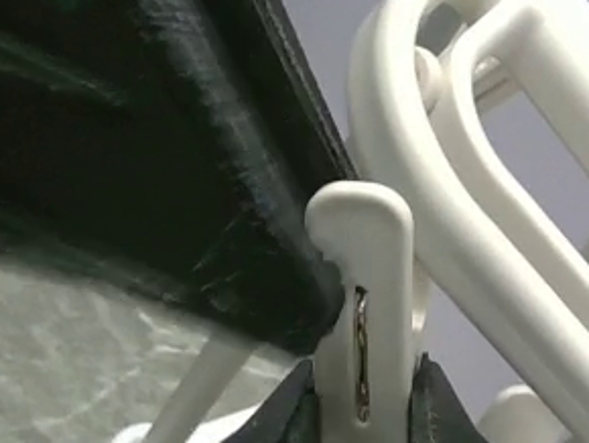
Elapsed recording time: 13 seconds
### Which of these two is further from the camera: point column 53, row 360, point column 96, row 94?
Point column 53, row 360

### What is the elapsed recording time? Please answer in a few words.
13 seconds

### Pick the nearer of the spot located at column 362, row 285 and point column 451, row 53.
The spot located at column 362, row 285

### Is point column 360, row 313 in front of point column 451, row 370, as seen from the camera?
Yes

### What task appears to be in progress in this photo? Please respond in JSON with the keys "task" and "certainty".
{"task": "unclear; possibly handling or positioning near a dark panel and white tubular parts", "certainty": "low"}

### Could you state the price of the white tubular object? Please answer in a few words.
The photo cannot show that.

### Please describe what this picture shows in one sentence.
The picture is a close-up view of a pale, rounded upright piece with a narrow slot, positioned beside a large dark, scuffed surface and thick white tubular parts, with a pale mottled surface at the lower left.

